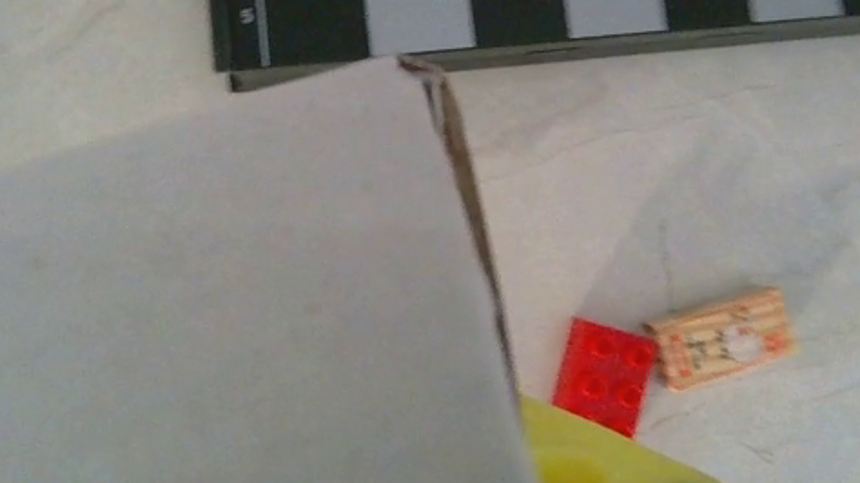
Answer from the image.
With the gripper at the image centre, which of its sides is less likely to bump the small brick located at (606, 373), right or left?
left
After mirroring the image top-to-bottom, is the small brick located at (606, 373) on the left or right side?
right
